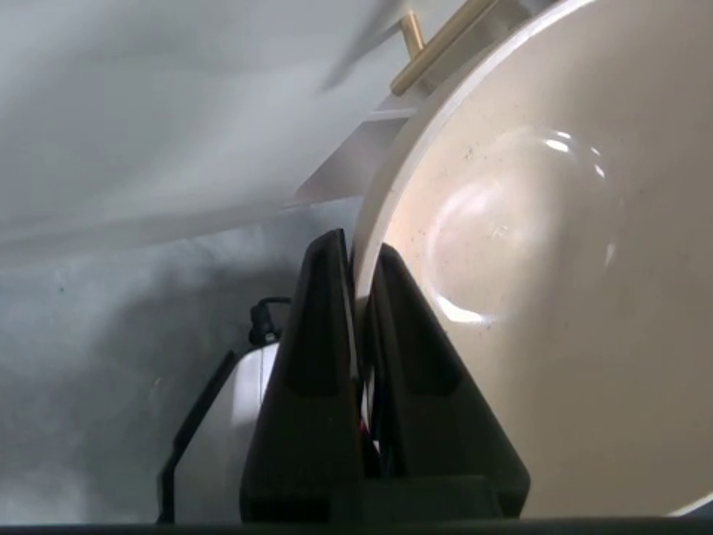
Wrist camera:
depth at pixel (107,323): 0.680m
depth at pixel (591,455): 0.186m
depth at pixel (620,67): 0.156m
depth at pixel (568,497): 0.177m
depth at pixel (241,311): 0.779m
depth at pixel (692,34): 0.146m
